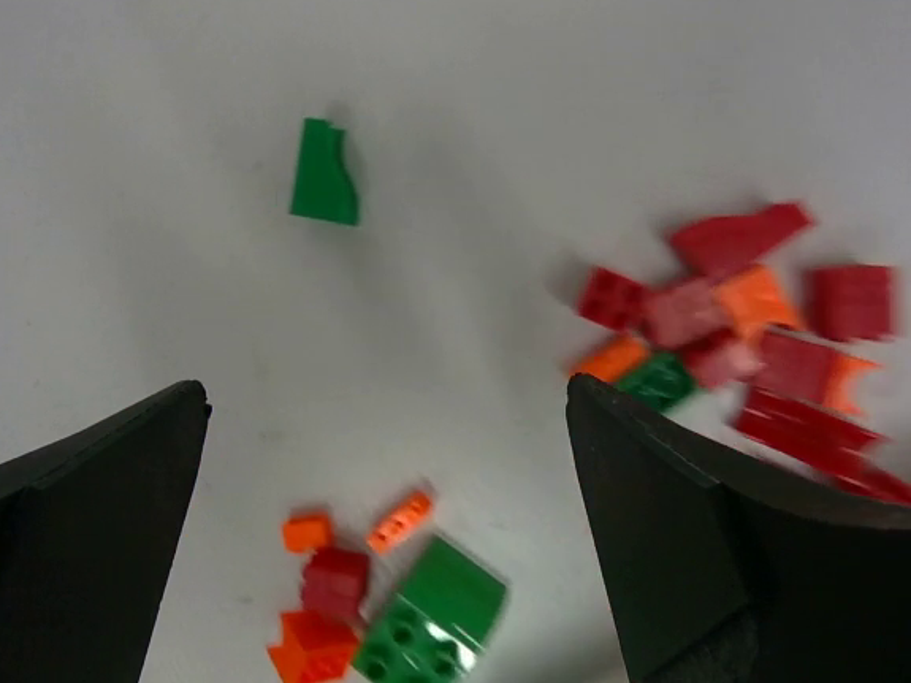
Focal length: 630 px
**Question:** which way to nudge the arm for the small green lego located at (325, 195), left or right
**Answer:** left

**Question:** Would the gripper still be short of the green brick located at (663, 384) after advancing 1 cm in the direction it points? Answer yes or no.
**Answer:** yes

**Question:** How far is the small green lego located at (325, 195) beyond where the jaws currently end, along the gripper axis? Give it in centimetres. Round it. Number only.
**Answer:** 8

**Question:** How far left or right should I steer the arm to line up with the orange brick located at (306, 531)? Give it in centimetres. Round it. Number only. Count right as positive.
**Answer:** -3

**Question:** Is the gripper's aim off the green brick located at (663, 384) by no more than 4 cm? Answer yes or no.
**Answer:** no

